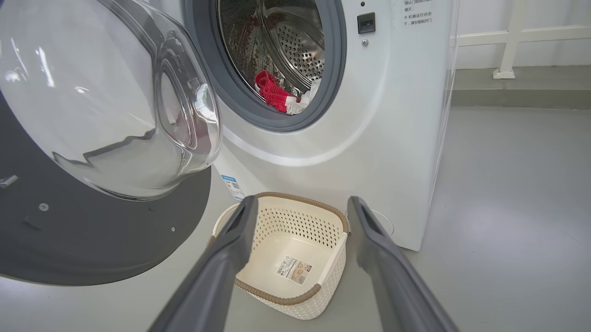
(1) the depth at pixel <266, 246>? Report lengths in cm. Format: JSON
Solution: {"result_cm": 64.0}
(2) What is the true 3D distance from the basket at <300, 207> to pixel <72, 217>? Report lengths in cm. Format: JSON
Solution: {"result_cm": 41.9}
(3) Is pixel <77, 151> further away from the camera than the basket at <300, 207>? Format: JSON
Solution: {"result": false}
(4) I'm checking: pixel <349, 134> further than 17cm from the camera? Format: JSON
Solution: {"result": true}
